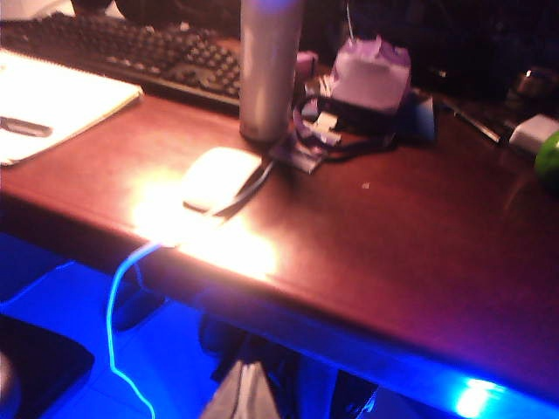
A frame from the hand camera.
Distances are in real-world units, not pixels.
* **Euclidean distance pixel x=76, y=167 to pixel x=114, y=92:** 0.17 metres
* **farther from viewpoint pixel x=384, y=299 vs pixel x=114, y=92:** Pixel x=114, y=92
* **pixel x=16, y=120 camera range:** 0.46 metres
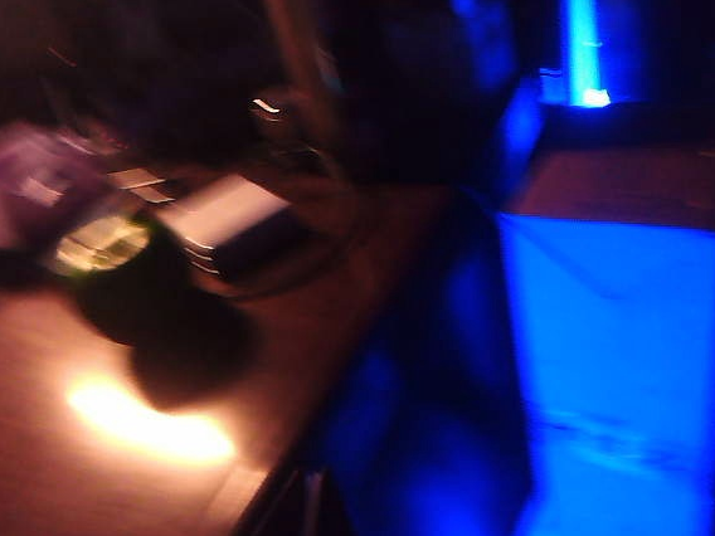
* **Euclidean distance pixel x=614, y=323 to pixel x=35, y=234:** 0.51 metres
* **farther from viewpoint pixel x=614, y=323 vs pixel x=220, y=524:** Pixel x=614, y=323
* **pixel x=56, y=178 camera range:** 0.57 metres
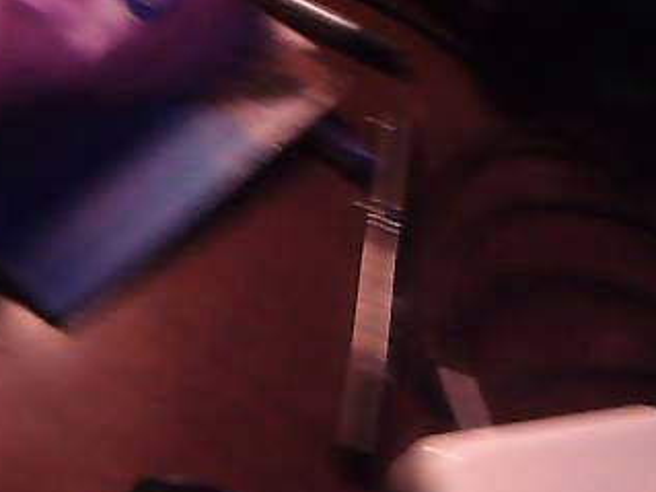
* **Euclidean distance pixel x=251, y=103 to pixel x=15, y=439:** 0.15 metres
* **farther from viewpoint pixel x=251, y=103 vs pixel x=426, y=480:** Pixel x=251, y=103
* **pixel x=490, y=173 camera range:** 0.37 metres
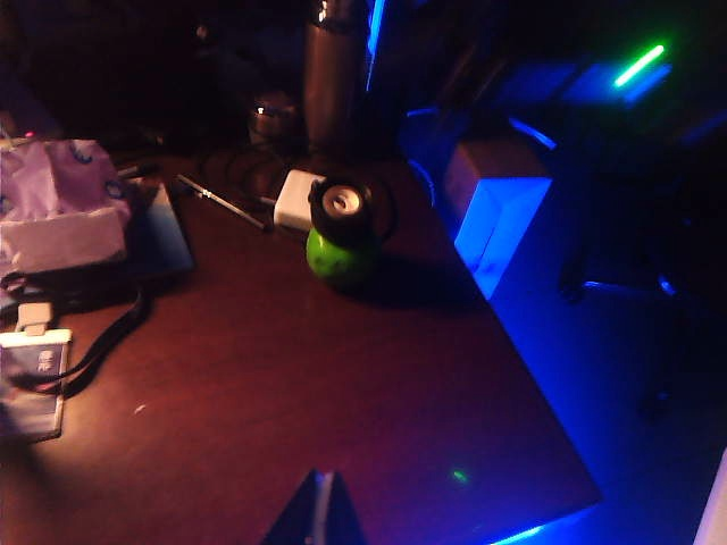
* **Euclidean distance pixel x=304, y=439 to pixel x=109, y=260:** 0.27 metres
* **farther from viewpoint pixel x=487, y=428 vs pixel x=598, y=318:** Pixel x=598, y=318
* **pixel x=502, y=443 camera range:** 0.49 metres
